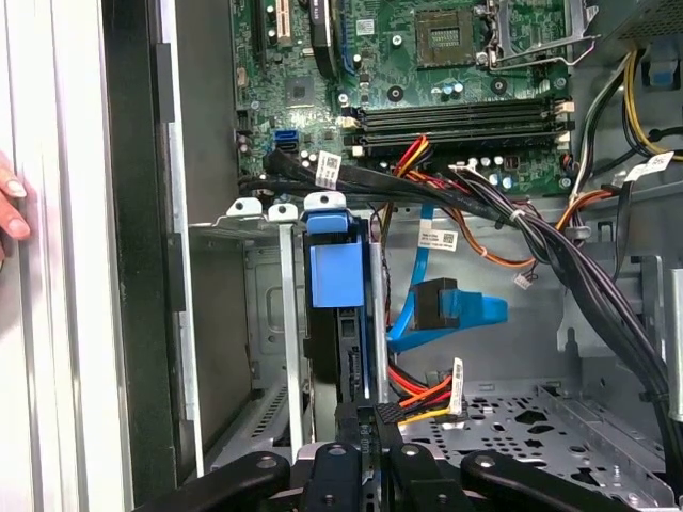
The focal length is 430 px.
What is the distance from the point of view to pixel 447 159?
11.90 inches

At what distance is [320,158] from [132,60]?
0.105 meters

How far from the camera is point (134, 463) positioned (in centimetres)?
16.6

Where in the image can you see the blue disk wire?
[444,309]

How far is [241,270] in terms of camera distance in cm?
32.7

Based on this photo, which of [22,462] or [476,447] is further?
[22,462]

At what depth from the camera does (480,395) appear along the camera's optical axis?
32.3cm

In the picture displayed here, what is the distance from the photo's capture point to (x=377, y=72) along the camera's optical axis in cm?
31.2

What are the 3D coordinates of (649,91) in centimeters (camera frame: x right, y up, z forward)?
(22.8, 12.4, 30.7)

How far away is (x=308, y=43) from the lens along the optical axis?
31.3 centimetres

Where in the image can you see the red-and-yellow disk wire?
(422, 395)

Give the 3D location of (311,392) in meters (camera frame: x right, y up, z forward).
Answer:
(-0.012, -0.057, 0.183)

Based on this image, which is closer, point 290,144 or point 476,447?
point 476,447

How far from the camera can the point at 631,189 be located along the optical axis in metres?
0.232

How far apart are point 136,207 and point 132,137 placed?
28 mm

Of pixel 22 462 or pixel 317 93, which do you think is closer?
pixel 317 93

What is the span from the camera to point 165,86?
168 millimetres

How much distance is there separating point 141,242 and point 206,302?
3.24 inches

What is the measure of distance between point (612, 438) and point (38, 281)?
0.427m
